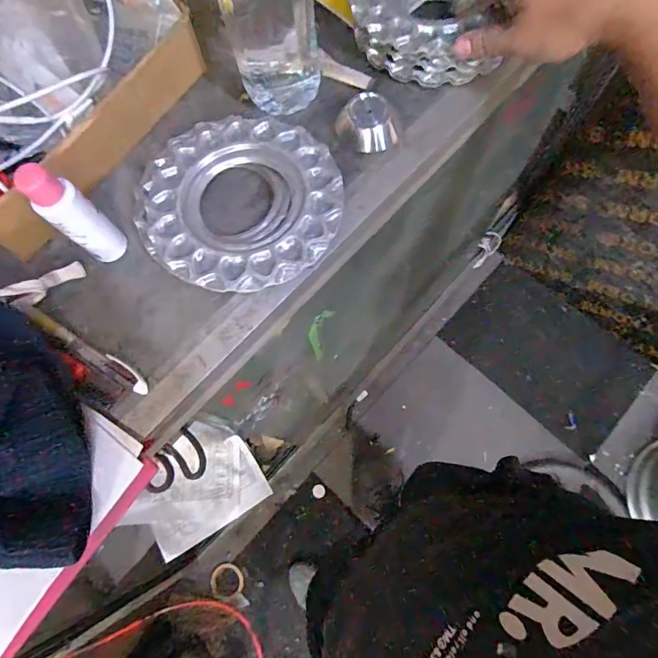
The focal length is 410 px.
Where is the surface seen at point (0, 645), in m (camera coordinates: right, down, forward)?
(-0.221, 0.214, 0.282)

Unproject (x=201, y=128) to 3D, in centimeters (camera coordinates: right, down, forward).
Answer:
(-11.8, -18.4, 38.0)

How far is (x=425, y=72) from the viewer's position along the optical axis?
393mm

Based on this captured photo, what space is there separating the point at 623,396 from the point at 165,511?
1.369 metres

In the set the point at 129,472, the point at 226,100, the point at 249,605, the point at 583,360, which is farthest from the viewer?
the point at 583,360

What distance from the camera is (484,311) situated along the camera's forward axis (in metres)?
1.393

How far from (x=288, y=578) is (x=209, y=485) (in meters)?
0.665

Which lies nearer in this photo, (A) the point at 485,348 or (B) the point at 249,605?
(B) the point at 249,605

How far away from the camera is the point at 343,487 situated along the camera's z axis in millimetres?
1291

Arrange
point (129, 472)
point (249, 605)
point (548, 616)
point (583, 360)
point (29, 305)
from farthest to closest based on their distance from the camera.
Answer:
1. point (583, 360)
2. point (249, 605)
3. point (29, 305)
4. point (129, 472)
5. point (548, 616)

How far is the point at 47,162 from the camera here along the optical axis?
329 millimetres

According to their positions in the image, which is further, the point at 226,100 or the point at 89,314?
the point at 226,100

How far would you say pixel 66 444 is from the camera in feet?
1.023

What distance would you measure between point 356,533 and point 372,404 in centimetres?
39.3

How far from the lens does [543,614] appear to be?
0.788 feet

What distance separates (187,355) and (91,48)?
0.317 metres

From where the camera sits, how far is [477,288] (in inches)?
53.69

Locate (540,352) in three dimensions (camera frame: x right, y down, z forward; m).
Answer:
(0.712, 0.080, 1.384)

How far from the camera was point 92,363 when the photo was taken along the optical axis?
337 millimetres

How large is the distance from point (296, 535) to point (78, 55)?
125.7cm

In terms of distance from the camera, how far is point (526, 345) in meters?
1.388

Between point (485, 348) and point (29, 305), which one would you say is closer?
point (29, 305)

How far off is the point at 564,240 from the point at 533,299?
0.209m
